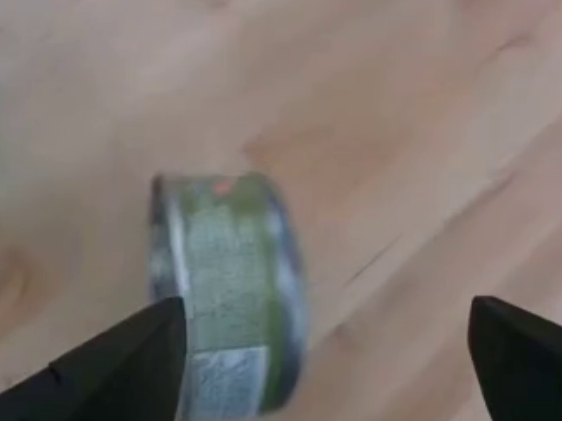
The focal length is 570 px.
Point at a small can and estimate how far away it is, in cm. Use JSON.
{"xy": [225, 256], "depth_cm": 16.1}
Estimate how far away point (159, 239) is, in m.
0.228
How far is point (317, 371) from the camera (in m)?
0.254
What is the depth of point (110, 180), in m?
0.228
